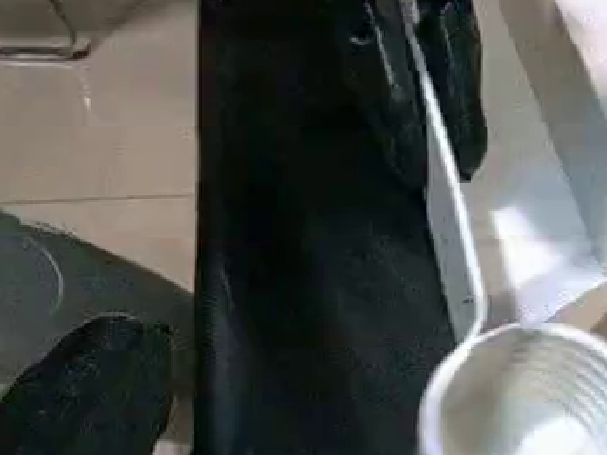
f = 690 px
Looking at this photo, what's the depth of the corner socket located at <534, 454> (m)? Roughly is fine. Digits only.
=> 0.18
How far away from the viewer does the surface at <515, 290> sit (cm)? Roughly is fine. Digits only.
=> 22
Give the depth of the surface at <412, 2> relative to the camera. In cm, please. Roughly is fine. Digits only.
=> 22
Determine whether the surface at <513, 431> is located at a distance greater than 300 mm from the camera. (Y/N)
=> N
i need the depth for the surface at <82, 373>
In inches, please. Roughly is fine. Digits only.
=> 3
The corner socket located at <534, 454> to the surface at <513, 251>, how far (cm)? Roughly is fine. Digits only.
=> 8
